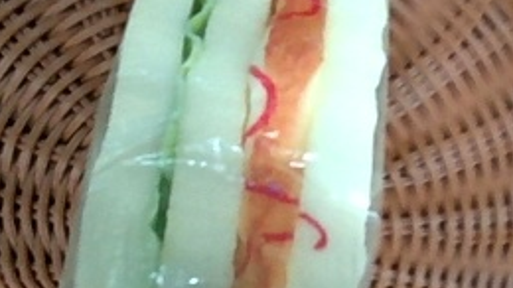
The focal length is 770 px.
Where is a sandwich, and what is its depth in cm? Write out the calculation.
Location: (253, 196)
Endpoints: (82, 183), (373, 241)
Size in pixels = sqrt((373 - 82)**2 + (241 - 183)**2) = 297 px
Real size ~ 4.9 cm
Distance = focal length * real size / size in pixels = 770 * 4.9 / 297 = 12.7 cm
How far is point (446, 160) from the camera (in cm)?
21.7
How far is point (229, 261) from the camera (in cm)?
12.3
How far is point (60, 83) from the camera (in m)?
0.214
